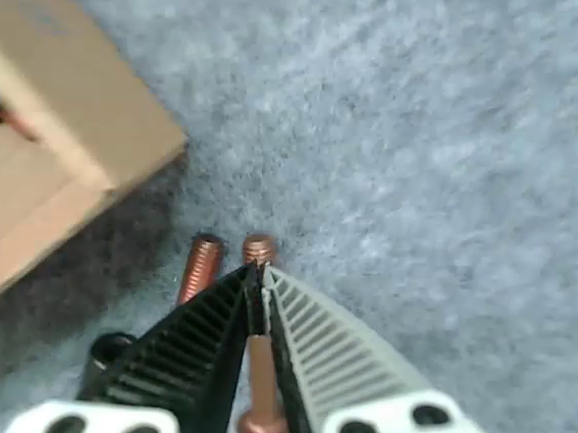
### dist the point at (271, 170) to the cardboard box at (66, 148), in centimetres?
6

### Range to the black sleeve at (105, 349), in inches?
6

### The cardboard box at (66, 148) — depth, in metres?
0.08

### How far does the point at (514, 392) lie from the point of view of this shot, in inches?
6

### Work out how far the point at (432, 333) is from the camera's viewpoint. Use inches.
6

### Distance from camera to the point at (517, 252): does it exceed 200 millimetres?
no

